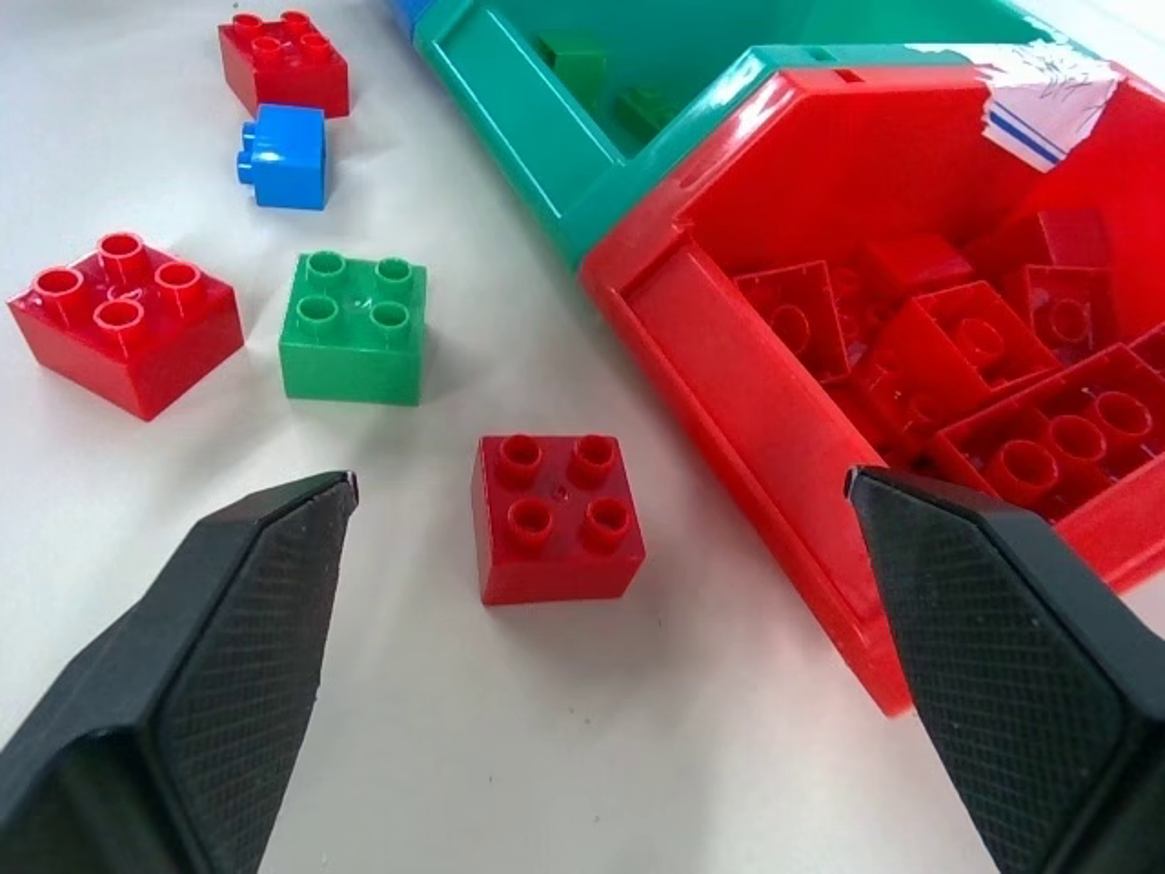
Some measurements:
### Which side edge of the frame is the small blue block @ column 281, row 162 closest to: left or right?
left

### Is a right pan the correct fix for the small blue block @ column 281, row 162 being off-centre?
no

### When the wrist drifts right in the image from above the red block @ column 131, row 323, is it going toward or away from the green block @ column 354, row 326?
toward

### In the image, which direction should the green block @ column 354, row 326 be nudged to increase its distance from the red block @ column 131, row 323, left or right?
right

